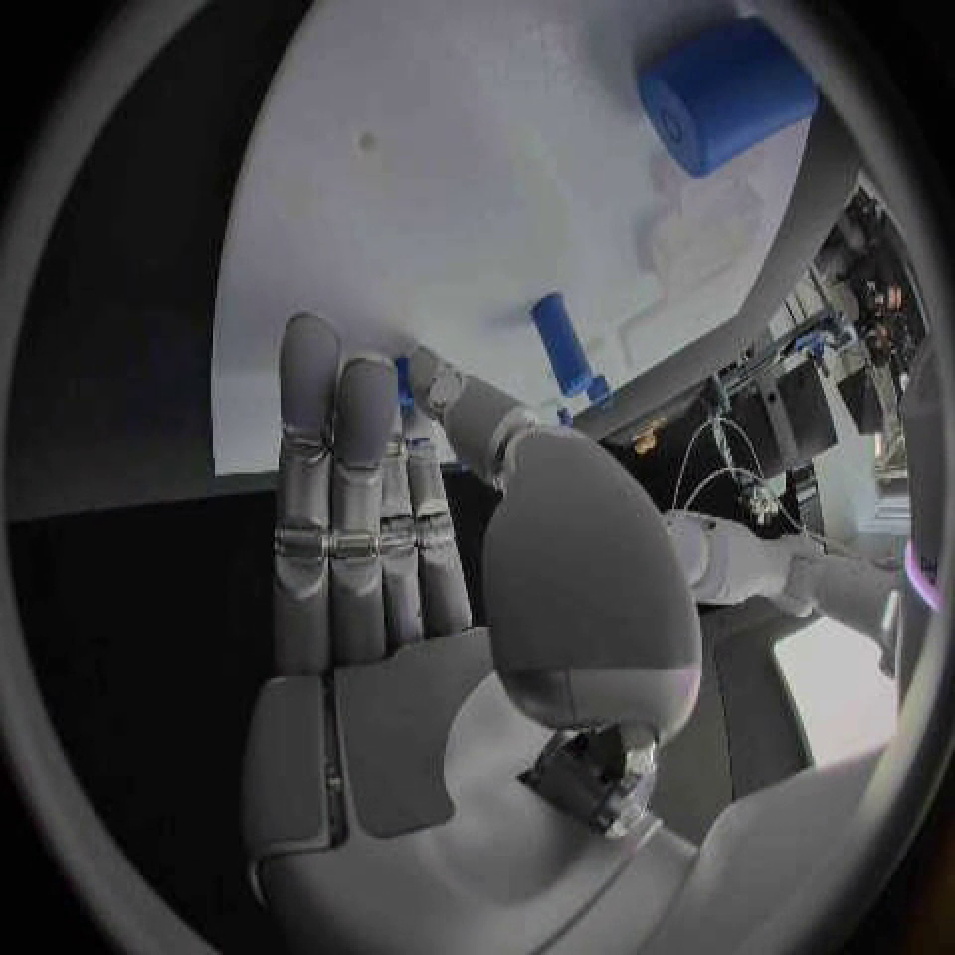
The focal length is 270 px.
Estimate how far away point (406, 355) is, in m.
0.124
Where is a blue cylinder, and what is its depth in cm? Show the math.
Pixel: (572, 369)
Opposite edges: (544, 299), (580, 391)
Apparent size = √((580 - 544)² + (391 - 299)²) = 99 px
Physical size ≈ 4.0 cm
Distance from the camera = focal length × physical size / apparent size = 270 × 4.0 / 99 = 10.9 cm
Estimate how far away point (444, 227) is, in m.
0.073
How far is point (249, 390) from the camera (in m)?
0.095
